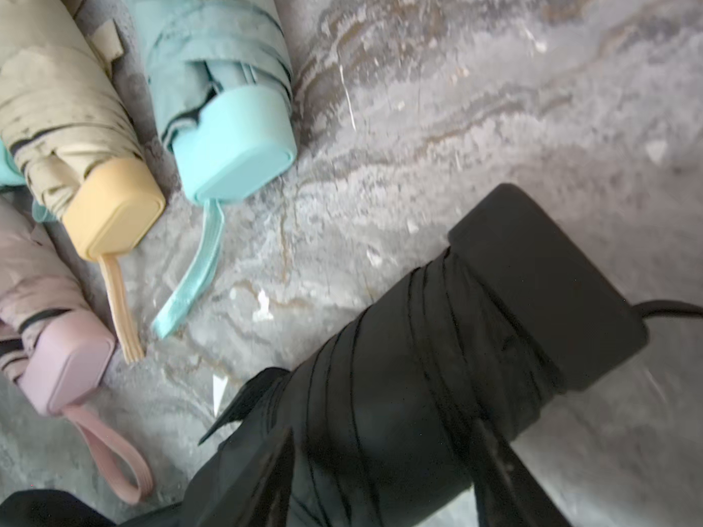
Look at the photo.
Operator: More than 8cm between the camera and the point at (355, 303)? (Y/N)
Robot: Y
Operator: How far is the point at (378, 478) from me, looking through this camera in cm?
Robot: 9.7
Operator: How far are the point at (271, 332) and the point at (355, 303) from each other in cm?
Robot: 4.6
